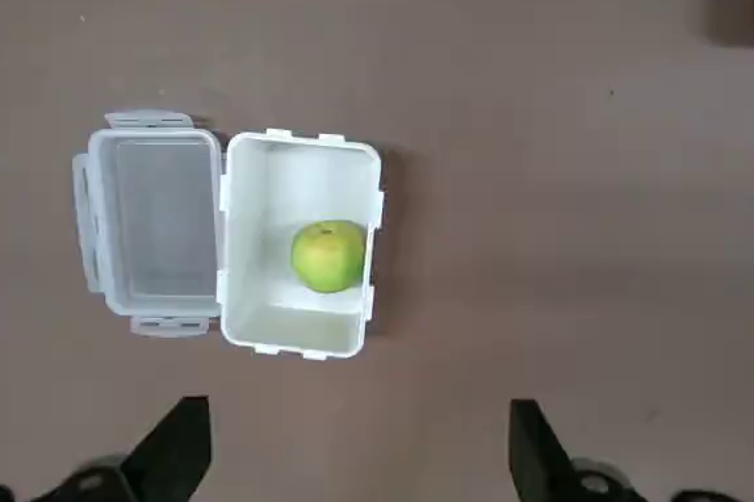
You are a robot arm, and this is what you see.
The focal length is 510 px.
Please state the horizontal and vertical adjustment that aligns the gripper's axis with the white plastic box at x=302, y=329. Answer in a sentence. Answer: Move 0.097 m left and 0.102 m down.
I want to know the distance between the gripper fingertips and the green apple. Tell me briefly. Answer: Around 0.352 m to the green apple.
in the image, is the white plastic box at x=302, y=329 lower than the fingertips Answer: No.
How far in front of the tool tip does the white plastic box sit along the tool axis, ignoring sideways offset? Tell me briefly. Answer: 0.411 m forward.
